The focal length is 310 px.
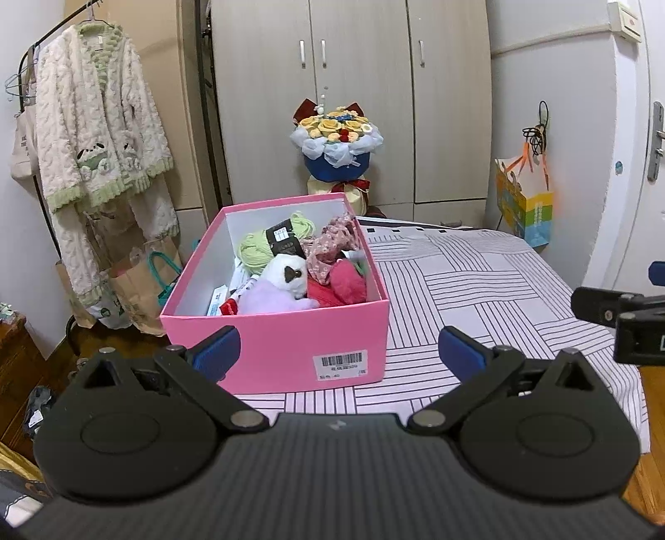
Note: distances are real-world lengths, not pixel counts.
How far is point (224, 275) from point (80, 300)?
0.768 m

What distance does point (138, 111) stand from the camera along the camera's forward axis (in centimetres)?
86.9

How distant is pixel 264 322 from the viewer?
0.791 ft

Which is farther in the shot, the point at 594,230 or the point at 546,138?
the point at 546,138

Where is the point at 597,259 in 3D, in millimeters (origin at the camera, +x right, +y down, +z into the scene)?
(699, 9, 611)

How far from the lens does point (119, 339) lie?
1.235 meters

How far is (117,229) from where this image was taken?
3.893ft

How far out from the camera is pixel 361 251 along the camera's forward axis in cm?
36.5

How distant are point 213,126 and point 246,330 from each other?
3.332ft

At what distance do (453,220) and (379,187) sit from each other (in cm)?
36.5

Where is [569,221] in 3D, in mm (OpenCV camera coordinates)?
(664, -98, 696)

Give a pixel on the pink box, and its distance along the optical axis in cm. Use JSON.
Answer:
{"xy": [283, 345], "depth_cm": 25.6}

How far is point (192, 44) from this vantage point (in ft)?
3.149

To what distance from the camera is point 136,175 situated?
91.2 centimetres

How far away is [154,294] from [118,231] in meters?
0.462

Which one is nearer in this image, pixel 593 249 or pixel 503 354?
pixel 503 354

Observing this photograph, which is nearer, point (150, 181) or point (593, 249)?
point (593, 249)

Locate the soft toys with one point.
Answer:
[283, 283]

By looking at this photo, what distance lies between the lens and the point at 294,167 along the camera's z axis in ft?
3.565
